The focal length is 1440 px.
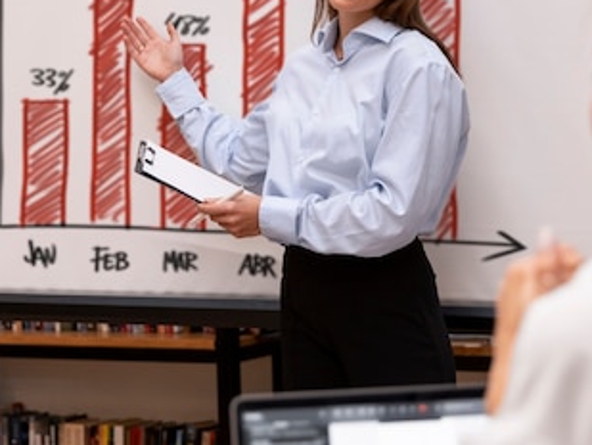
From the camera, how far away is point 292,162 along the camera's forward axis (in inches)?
94.8

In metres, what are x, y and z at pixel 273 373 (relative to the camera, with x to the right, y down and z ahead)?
(-0.07, 0.46, 4.48)

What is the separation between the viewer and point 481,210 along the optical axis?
7.83ft

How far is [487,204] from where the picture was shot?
2379 millimetres

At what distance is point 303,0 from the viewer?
2.52 m

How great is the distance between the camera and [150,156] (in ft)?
8.31

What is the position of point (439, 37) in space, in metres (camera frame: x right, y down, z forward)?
(0.24, -0.31, 2.40)

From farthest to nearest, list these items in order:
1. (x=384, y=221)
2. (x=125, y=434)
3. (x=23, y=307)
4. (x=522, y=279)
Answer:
(x=125, y=434) > (x=23, y=307) > (x=384, y=221) > (x=522, y=279)

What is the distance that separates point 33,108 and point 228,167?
43 cm

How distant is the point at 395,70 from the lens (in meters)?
2.33

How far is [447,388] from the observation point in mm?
1091

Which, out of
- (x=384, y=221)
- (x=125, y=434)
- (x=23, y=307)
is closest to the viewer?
(x=384, y=221)

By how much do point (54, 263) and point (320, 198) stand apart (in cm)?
62

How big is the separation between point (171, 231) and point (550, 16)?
80cm

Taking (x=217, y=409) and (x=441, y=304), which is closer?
(x=441, y=304)

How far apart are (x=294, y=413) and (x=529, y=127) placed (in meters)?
1.34

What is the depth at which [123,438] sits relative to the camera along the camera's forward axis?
15.2 ft

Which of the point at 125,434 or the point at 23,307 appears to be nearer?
the point at 23,307

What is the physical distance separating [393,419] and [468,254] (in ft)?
4.36

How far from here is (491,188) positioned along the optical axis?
7.77ft

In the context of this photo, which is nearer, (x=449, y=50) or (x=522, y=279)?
(x=522, y=279)

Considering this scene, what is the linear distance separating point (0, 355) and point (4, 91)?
2.38 metres

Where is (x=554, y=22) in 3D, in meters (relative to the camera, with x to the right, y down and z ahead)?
(0.42, -0.32, 2.28)
